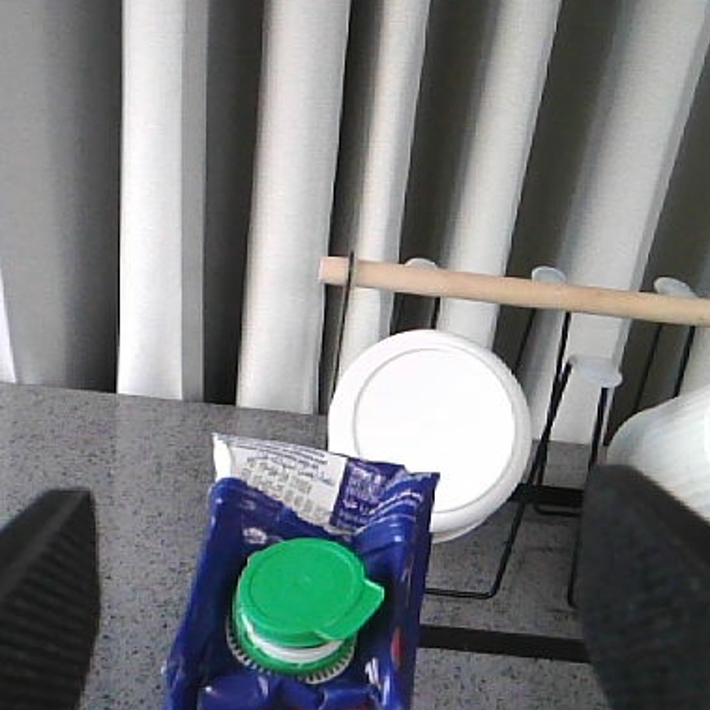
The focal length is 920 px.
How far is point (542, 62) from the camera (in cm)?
52.2
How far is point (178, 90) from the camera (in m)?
0.545
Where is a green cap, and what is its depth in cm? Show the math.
Pixel: (304, 594)
Edges: (259, 663), (340, 544)
Size in pixels = √((340 - 259)² + (663 - 544)²) = 144 px
True size ≈ 3.3 cm
Depth = focal length · true size / size in pixels = 920 · 3.3 / 144 = 21.1 cm
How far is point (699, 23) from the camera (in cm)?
50.5
